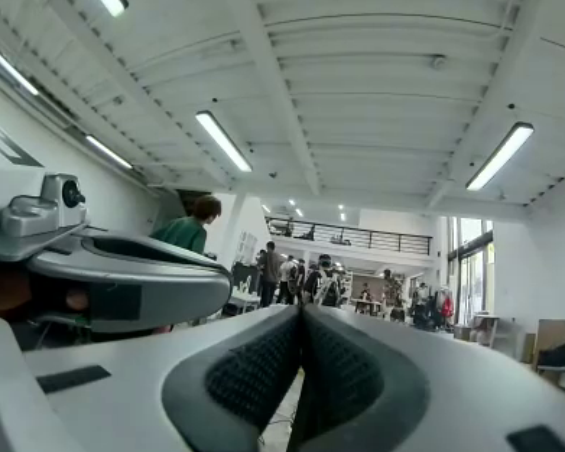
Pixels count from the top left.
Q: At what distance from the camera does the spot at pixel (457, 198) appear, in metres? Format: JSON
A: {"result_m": 3.110}
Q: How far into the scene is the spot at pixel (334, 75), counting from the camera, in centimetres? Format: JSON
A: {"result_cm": 168.3}
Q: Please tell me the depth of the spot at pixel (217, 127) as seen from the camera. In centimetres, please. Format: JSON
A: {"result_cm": 237.3}
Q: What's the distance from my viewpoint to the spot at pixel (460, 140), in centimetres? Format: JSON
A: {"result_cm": 190.4}
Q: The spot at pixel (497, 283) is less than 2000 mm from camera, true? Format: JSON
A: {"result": false}
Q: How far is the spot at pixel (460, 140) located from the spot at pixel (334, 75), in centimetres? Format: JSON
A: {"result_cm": 163.1}
